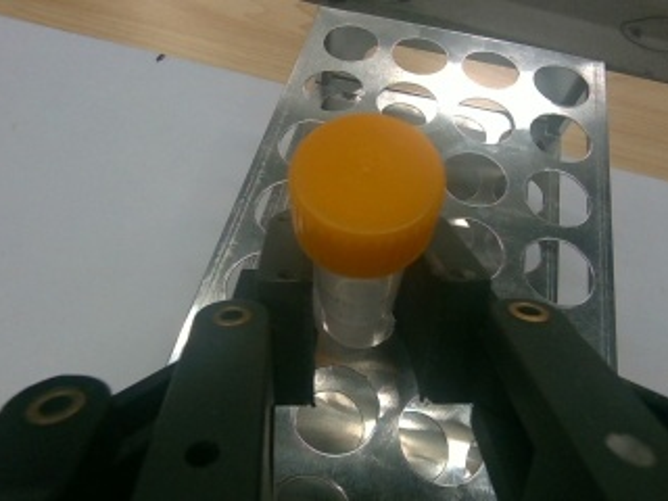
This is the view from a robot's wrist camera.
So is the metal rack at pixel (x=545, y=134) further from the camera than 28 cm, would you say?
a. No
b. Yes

a

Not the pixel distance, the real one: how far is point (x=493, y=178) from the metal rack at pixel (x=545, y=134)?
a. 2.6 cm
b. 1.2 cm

a

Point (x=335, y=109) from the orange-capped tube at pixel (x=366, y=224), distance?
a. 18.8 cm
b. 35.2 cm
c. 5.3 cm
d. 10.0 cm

d

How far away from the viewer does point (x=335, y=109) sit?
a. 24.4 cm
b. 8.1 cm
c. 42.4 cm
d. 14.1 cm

d

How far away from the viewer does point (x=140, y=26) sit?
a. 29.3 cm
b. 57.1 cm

a

